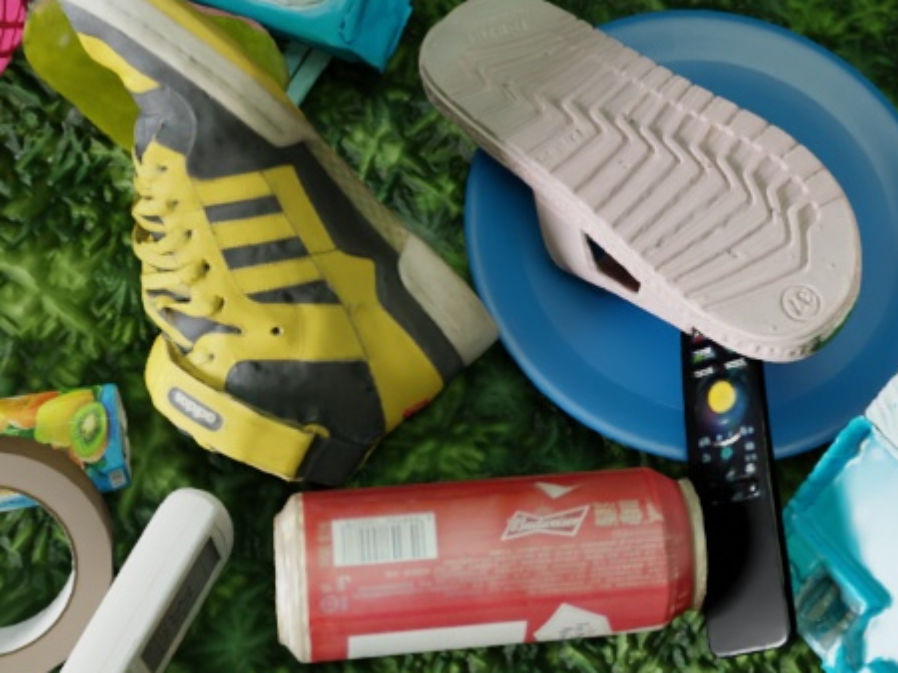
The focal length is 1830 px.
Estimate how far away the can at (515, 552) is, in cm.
74.3
